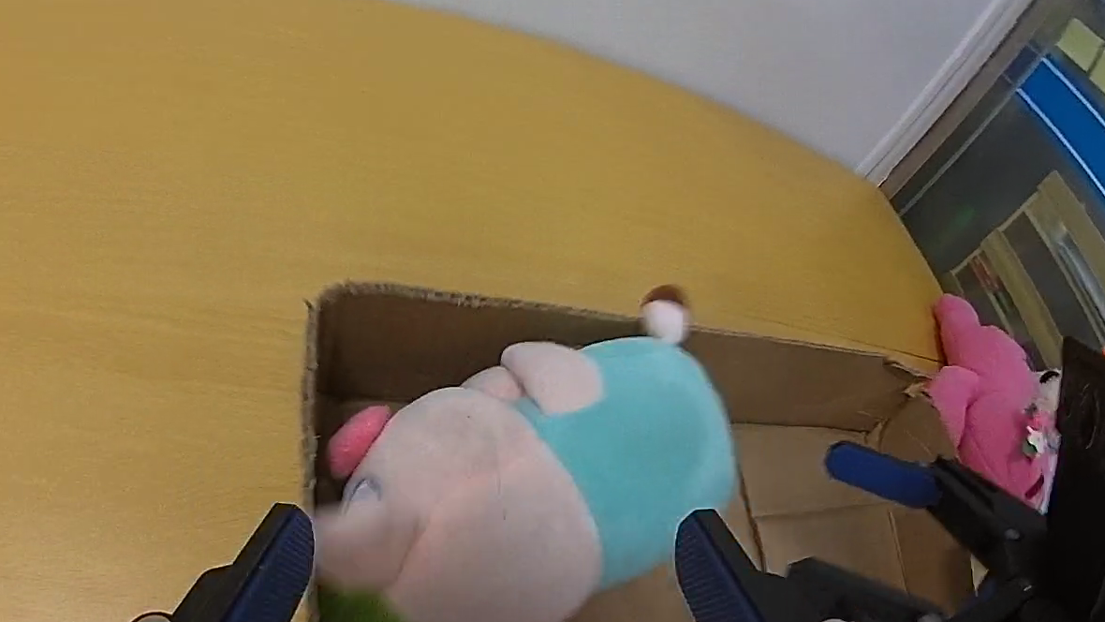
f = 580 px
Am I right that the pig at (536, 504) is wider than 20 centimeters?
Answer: No
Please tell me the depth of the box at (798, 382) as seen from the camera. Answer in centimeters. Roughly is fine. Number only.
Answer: 34
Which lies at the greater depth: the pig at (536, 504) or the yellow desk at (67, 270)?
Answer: yellow desk
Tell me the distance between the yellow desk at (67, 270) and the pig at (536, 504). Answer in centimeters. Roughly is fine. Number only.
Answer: 28
